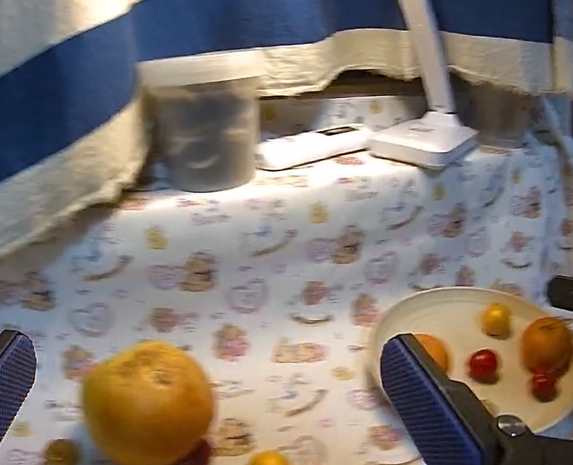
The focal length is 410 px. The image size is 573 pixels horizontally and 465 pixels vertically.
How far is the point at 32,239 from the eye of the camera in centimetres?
23.1

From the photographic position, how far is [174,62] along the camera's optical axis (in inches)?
10.45

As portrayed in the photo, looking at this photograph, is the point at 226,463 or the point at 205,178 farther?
the point at 205,178

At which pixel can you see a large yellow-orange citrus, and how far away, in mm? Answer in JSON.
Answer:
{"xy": [148, 403], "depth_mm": 202}

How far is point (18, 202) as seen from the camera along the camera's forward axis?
0.22 m

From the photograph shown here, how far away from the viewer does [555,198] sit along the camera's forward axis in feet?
1.50

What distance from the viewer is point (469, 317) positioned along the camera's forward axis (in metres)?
0.37

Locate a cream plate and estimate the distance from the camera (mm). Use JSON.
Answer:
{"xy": [409, 318], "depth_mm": 369}

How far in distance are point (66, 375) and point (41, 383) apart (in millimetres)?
24

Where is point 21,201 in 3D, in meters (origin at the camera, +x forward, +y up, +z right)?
(0.219, 0.019, -0.164)

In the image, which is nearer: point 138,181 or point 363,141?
point 138,181

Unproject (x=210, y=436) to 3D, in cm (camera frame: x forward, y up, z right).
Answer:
(26.4, -14.5, -4.8)

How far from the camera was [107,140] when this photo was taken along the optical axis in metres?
0.25

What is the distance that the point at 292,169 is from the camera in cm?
35.8

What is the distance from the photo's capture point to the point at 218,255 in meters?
0.32

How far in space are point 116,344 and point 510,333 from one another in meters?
0.36

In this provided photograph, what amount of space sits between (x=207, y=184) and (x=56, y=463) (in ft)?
0.77

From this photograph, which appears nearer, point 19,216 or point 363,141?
point 19,216

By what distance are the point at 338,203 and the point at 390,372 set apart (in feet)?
0.79
